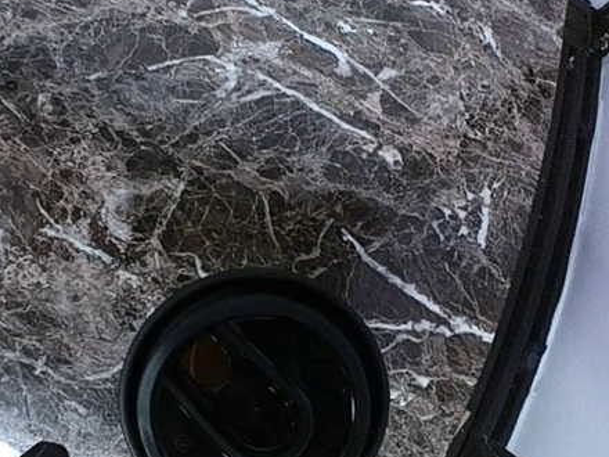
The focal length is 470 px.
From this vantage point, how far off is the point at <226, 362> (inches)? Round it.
~5 inches
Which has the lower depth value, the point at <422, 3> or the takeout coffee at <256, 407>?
the takeout coffee at <256, 407>
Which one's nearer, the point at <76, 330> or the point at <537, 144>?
the point at <76, 330>
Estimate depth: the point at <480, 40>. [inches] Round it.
~12 inches
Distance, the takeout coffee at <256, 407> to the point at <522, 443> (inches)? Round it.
~10 inches
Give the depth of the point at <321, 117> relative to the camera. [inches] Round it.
~11 inches
